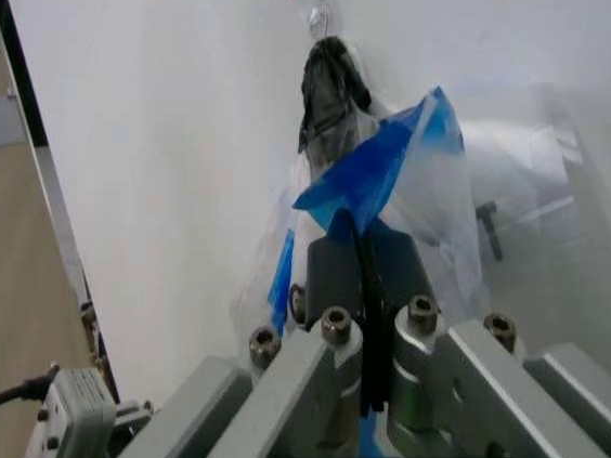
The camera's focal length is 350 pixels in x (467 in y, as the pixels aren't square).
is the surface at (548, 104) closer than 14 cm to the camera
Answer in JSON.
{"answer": false}
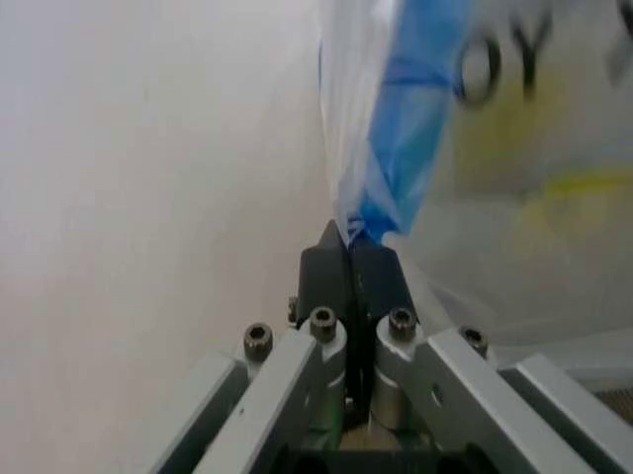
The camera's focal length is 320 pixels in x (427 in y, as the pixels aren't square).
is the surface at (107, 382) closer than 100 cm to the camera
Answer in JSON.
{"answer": true}
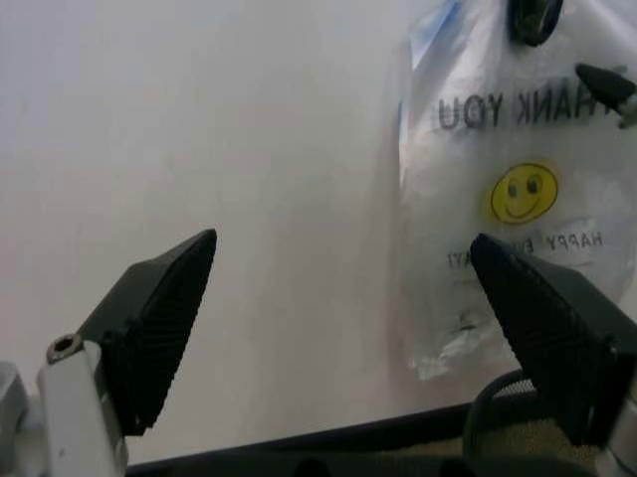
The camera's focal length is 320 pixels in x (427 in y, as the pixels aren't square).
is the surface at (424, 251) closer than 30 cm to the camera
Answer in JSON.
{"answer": false}
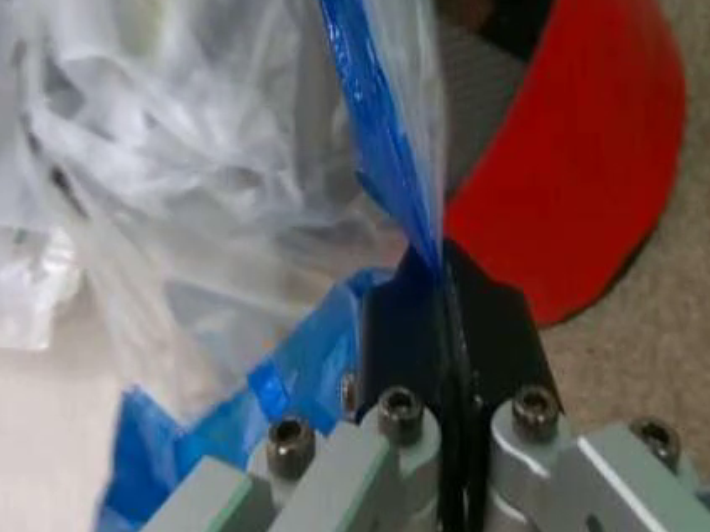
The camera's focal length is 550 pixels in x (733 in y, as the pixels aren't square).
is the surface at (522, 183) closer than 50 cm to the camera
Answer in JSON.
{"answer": true}
